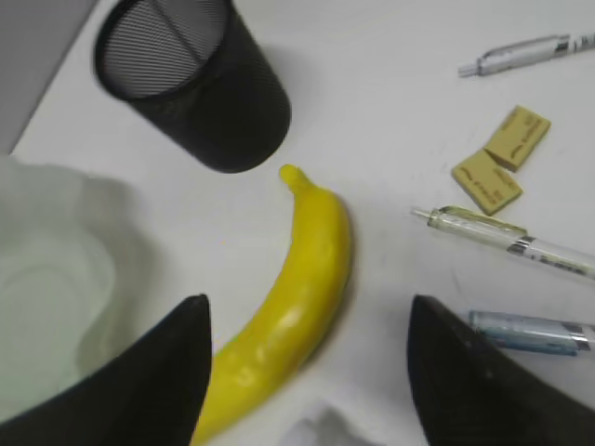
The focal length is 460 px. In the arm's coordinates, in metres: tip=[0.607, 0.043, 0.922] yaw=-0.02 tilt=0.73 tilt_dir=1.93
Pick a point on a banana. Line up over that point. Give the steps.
Banana: pixel (297, 297)
Going straight down, the gripper lands at: (387, 345)
Error right in the picture ≈ -0.042 m
Error up in the picture ≈ 0.023 m
Picture right, in the arm's axes = (cos(yaw), sin(yaw)) = (cos(-0.02), sin(-0.02)) = (1.000, -0.020)
Picture up, in the arm's axes = (-sin(yaw), cos(yaw)) = (0.020, 1.000)
Move = error right * picture right + error up * picture up = -0.042 * (1.000, -0.020) + 0.023 * (0.020, 1.000) = (-0.042, 0.024) m
New position = tip + move = (0.607, 0.043) + (-0.042, 0.024) = (0.565, 0.067) m
Length of the move = sqrt((-0.042)^2 + 0.024^2) = 0.048 m
Lined up already (within 0.02 m)? 0.048 >= 0.02, so no
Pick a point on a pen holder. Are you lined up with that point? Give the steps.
Pen holder: pixel (200, 88)
Going straight down, the gripper lands at: (387, 345)
Error right in the picture ≈ -0.076 m
Error up in the picture ≈ 0.123 m
Picture right, in the arm's axes = (cos(yaw), sin(yaw)) = (cos(-0.02), sin(-0.02)) = (1.000, -0.020)
Picture up, in the arm's axes = (-sin(yaw), cos(yaw)) = (0.020, 1.000)
Move = error right * picture right + error up * picture up = -0.076 * (1.000, -0.020) + 0.123 * (0.020, 1.000) = (-0.074, 0.125) m
New position = tip + move = (0.607, 0.043) + (-0.074, 0.125) = (0.533, 0.168) m
Length of the move = sqrt((-0.074)^2 + 0.125^2) = 0.145 m
Lined up (within 0.02 m)? 0.145 >= 0.02, so no
